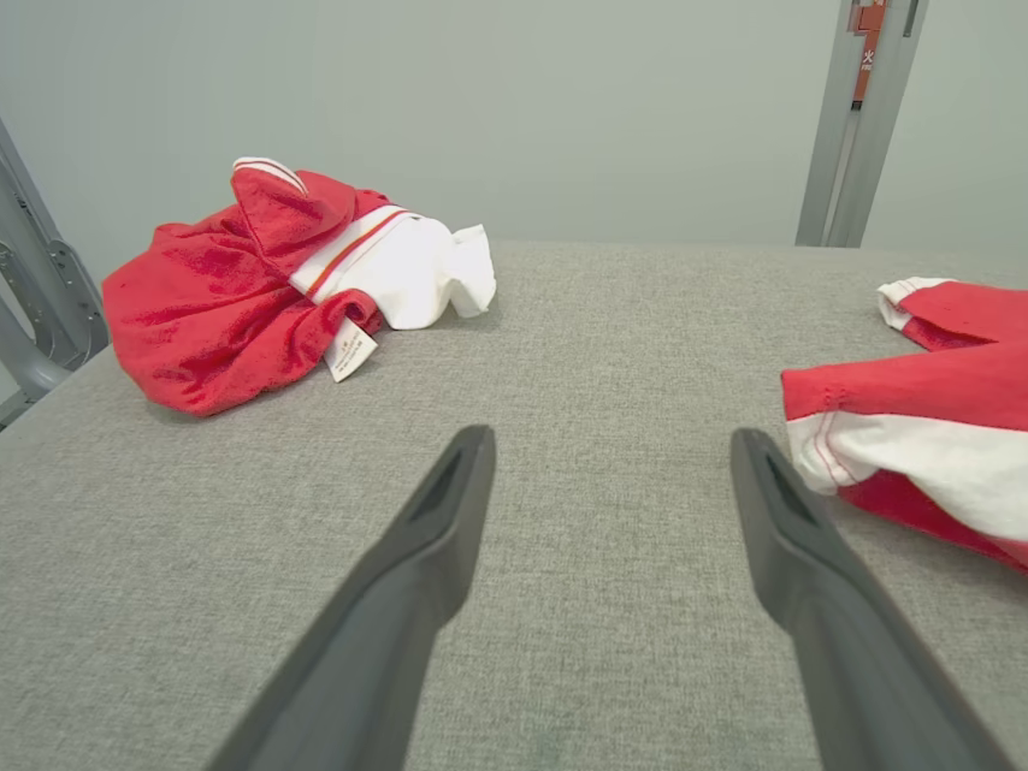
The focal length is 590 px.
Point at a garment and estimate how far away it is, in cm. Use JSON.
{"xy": [228, 304], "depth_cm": 27.8}
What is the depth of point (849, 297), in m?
0.331
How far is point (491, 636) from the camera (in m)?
0.177
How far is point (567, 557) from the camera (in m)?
0.197
